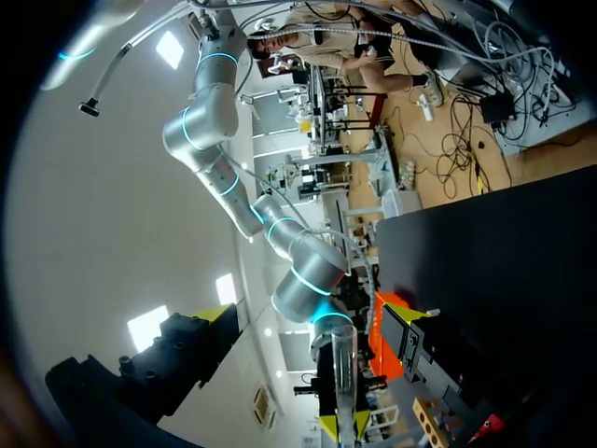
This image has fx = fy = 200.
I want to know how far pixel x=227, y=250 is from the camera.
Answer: 3.44m.
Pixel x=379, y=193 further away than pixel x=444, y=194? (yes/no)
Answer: Yes.
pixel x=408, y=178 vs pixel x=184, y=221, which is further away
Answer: Pixel x=184, y=221.
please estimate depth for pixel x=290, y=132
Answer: 5.47m.
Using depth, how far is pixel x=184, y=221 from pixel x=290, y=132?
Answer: 4.52m.
